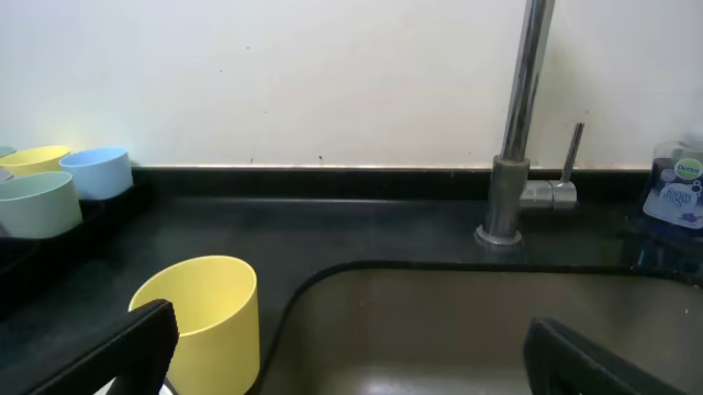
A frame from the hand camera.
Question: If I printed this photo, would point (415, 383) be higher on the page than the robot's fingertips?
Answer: no

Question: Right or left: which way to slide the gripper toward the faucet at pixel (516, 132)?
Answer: right

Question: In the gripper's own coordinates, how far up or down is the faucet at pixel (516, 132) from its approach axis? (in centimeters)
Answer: 3.7 down

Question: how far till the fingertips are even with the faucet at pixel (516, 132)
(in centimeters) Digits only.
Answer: 28.2

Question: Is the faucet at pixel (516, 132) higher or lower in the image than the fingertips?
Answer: higher

